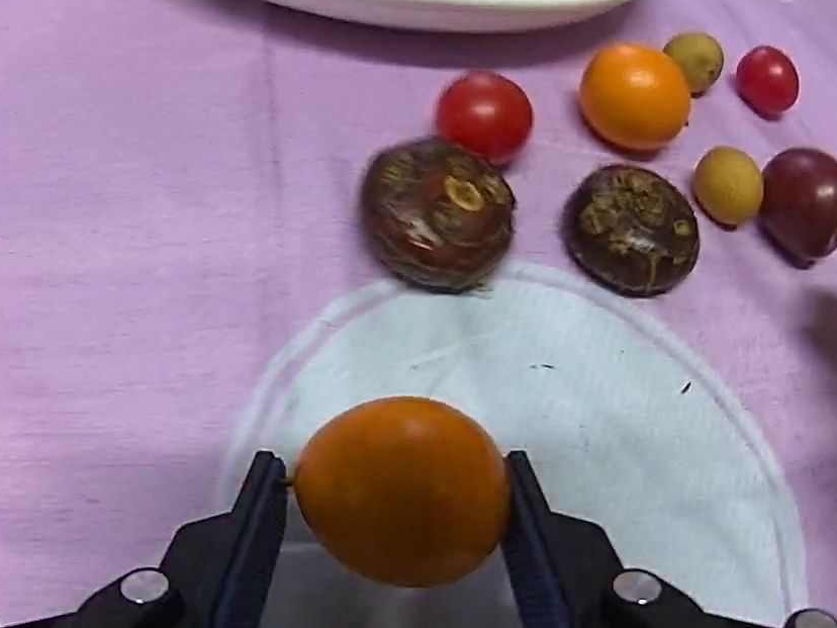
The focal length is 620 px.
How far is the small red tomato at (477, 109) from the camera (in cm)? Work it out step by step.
True span ≈ 2.7 cm
Opposite edges: (444, 91), (527, 136)
Span in the image = √((527 - 444)² + (136 - 91)²) = 94 px
Distance from the camera = focal length × true span / span in the image = 620 × 2.7 / 94 = 17.8 cm
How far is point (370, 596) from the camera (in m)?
0.127
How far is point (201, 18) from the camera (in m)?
0.211
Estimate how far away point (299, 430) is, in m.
0.144
